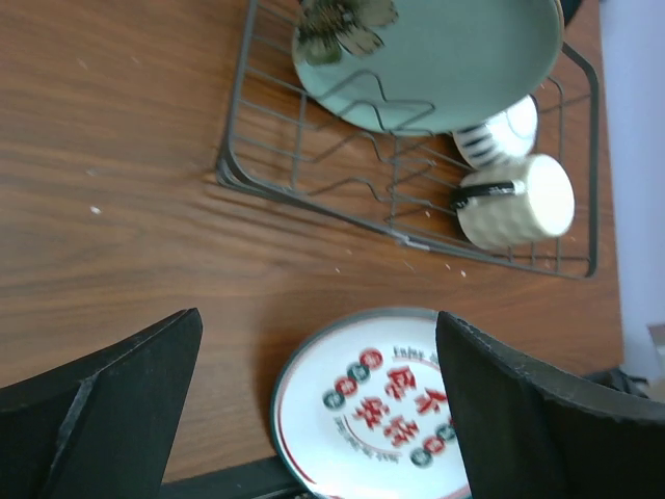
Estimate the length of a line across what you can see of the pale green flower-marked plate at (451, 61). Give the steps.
Real size ≈ 19.4 cm
Opposite edges: (296, 67), (552, 67)
Size in the image = 552 - 296 = 256 px
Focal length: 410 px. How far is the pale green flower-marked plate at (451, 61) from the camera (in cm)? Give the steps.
Depth = focal length · real size / size in the image = 410 · 19.4 / 256 = 31.1 cm
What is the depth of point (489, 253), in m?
0.505
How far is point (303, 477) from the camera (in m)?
0.334
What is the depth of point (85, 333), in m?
0.268
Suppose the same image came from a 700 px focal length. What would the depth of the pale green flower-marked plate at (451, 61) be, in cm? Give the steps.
Depth = focal length · real size / size in the image = 700 · 19.4 / 256 = 53.0 cm
